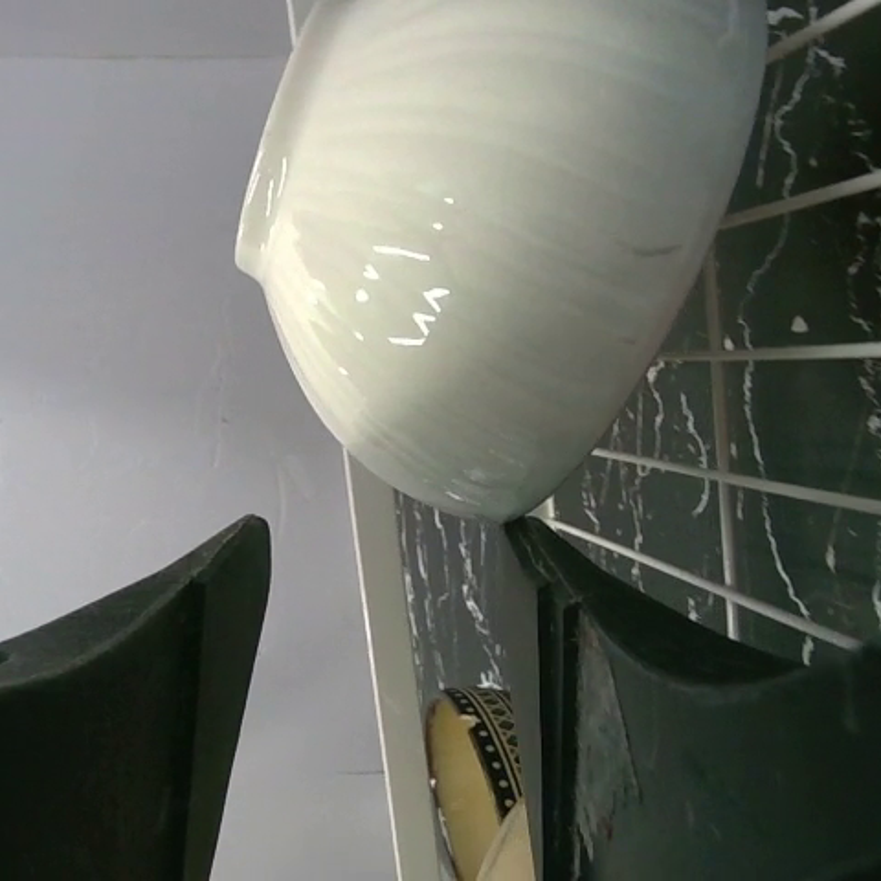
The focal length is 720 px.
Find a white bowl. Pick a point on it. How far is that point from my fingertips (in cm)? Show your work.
Where the fingertips would meet: pixel (384, 528), depth ≈ 14.9 cm
White bowl: pixel (492, 182), depth ≈ 10.7 cm
Ahead = object depth − fingertip depth = 10.7 − 14.9 = -4.2 cm
Right of the fingertips ≈ 1.8 cm
Down from the fingertips ≈ -5.6 cm
Straight-line distance = √(ahead² + right² + down²) = √((-4.2)² + 1.8² + (-5.6)²) = 7.2 cm
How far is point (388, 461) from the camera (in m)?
0.135
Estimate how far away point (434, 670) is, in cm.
57.6
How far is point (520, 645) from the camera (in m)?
0.132
